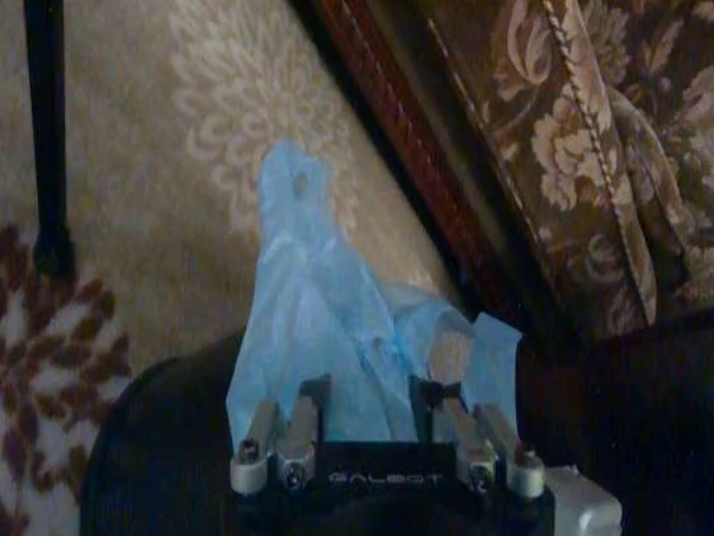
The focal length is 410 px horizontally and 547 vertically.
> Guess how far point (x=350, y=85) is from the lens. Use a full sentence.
From the lens, point (x=350, y=85) is about 39.2 inches away.
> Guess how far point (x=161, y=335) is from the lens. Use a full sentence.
From the lens, point (x=161, y=335) is about 18.8 inches away.
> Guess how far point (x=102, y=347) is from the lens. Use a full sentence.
From the lens, point (x=102, y=347) is about 16.6 inches away.
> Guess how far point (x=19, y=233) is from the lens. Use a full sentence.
From the lens, point (x=19, y=233) is about 15.2 inches away.
